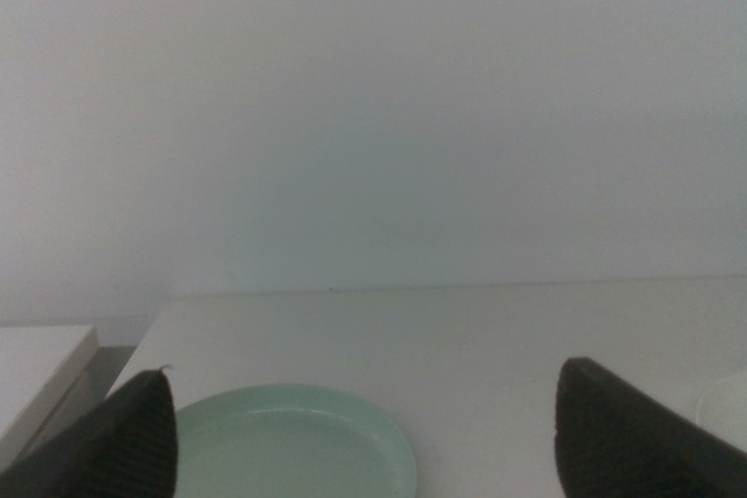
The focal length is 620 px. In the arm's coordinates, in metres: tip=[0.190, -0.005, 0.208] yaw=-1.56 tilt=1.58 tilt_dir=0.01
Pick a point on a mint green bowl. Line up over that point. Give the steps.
Mint green bowl: pixel (292, 443)
Where the gripper would land: below the image
Gap right in the image ≈ -0.046 m
Gap up in the image ≈ 0.247 m
Image right, in the arm's axes = (cos(yaw), sin(yaw)) = (cos(-1.56), sin(-1.56)) = (0.011, -1.000)
Image up, in the arm's axes = (-sin(yaw), cos(yaw)) = (1.000, 0.011)
Move = gap right × image right + gap up × image up = -0.046 × (0.011, -1.000) + 0.247 × (1.000, 0.011) = (0.246, 0.049) m
New position = tip + move = (0.190, -0.005) + (0.246, 0.049) = (0.436, 0.044) m
Distance to move = √(0.246² + 0.049²) = 0.251 m
Lined up already (within 0.02 m)? 0.251 ≥ 0.02, so no
